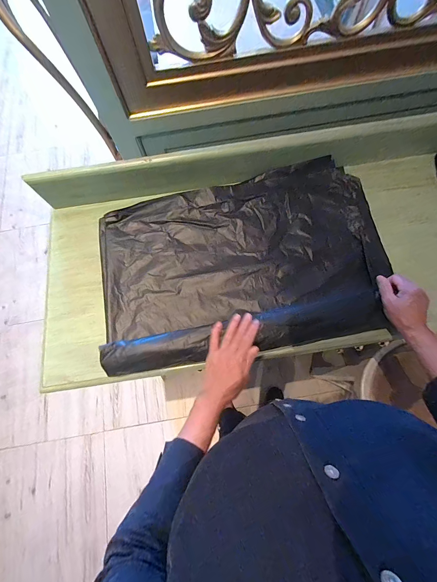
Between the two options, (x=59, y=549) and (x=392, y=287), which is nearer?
(x=392, y=287)

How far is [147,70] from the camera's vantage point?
1.843 feet

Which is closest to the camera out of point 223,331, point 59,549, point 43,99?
point 223,331

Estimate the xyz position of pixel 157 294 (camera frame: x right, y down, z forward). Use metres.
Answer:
(-0.130, 0.008, 0.540)

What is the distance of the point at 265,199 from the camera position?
581 mm

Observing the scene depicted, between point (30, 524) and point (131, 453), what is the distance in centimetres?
50.4

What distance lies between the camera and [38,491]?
3.711 feet

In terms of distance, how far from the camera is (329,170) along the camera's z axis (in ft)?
1.942

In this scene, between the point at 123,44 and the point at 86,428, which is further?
the point at 86,428

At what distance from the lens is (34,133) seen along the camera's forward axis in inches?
67.62

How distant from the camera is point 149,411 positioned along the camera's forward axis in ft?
3.974

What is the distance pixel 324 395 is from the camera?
119.1 cm

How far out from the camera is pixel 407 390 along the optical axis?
0.721 meters

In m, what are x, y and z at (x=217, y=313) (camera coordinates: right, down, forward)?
(-0.001, 0.046, 0.523)

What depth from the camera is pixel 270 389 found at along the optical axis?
4.001 feet

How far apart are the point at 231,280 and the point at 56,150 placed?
1.794 m

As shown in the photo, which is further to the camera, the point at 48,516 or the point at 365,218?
the point at 48,516

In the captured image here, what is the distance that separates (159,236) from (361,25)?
1.987 ft

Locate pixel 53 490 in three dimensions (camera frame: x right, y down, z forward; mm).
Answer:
(-730, 885, 1129)

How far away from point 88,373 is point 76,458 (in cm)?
97.5

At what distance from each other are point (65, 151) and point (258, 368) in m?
1.786

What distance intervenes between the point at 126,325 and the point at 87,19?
1.851 ft

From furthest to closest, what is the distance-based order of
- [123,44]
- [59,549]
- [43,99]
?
[43,99]
[59,549]
[123,44]
